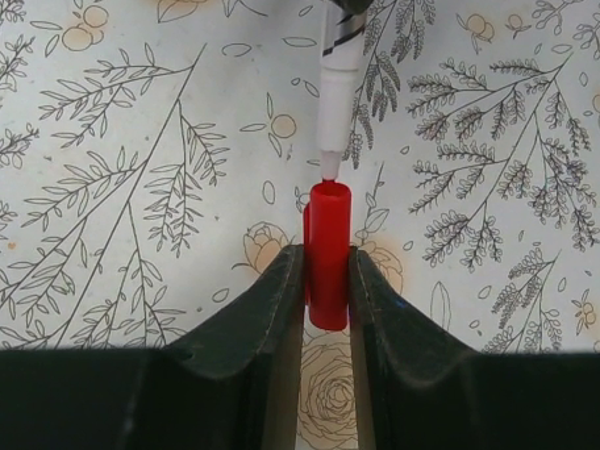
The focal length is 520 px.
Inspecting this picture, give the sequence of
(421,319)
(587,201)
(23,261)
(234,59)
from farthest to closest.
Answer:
(587,201) > (234,59) > (23,261) > (421,319)

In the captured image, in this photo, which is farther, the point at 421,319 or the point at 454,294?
the point at 454,294

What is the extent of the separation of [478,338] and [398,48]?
0.120 m

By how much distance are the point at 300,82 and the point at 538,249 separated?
11.9 centimetres

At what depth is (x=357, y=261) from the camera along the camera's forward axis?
0.431 feet

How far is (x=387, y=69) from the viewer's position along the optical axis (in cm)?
20.3

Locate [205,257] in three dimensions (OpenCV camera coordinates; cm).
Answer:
(-3.2, 1.1, 18.0)

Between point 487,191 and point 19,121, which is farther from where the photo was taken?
point 487,191

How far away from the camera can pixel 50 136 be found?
0.570 ft

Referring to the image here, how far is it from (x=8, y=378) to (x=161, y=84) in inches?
6.43

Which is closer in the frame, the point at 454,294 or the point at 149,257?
the point at 149,257

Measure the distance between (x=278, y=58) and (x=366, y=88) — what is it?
0.119 feet

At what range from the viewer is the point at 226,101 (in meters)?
0.187

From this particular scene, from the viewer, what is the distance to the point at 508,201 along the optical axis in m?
0.208

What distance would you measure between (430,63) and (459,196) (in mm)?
56

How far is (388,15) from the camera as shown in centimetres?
20.6

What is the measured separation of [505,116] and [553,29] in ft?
0.173

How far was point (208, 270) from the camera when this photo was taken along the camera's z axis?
18.0 centimetres

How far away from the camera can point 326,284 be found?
5.52 inches

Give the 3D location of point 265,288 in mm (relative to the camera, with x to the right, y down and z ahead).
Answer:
(-7, 13, 112)

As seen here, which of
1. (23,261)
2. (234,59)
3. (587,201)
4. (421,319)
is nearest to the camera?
(421,319)

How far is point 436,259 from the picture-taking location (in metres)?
0.198

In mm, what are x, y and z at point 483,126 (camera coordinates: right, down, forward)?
(77, -41, 210)
